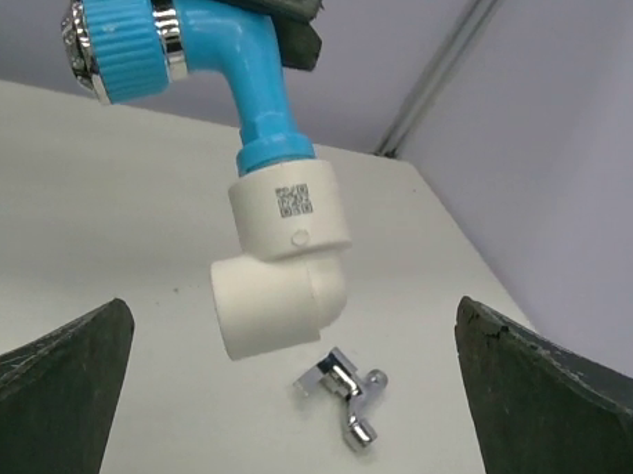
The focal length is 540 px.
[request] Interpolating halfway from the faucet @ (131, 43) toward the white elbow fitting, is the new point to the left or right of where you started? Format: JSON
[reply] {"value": "right"}
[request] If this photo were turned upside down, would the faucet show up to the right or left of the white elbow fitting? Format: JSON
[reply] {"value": "right"}
